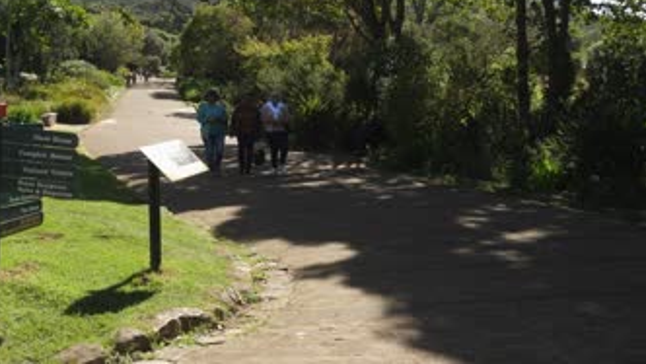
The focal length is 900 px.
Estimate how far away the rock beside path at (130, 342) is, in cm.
602.7
